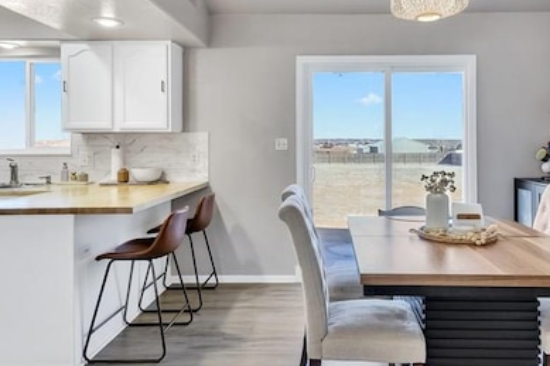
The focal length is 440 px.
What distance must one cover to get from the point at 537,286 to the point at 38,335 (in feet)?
8.25

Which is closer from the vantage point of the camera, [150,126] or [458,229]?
[458,229]

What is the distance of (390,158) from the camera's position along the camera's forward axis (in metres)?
3.97

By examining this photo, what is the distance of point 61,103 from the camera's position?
3899 millimetres

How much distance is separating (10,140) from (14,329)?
2266mm

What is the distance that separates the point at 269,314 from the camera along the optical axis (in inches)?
131

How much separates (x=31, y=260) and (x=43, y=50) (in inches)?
95.0

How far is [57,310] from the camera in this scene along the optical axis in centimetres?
260

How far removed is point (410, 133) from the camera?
3.93 meters

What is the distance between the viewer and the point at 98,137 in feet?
13.7

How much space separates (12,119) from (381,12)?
3.50m

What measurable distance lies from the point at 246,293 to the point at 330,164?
1.33 metres

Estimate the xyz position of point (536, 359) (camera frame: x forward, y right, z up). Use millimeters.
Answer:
(1778, 1075, -721)

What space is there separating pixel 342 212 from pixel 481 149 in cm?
138

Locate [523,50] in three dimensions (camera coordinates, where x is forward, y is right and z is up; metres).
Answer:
(3.70, 2.24, 1.20)

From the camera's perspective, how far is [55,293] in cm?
259

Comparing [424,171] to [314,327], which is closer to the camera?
[314,327]

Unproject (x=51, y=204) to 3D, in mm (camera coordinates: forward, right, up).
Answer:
(2632, -1239, -108)

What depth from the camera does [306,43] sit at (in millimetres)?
3913

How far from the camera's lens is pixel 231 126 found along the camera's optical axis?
159 inches

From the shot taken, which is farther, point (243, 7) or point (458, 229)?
point (243, 7)
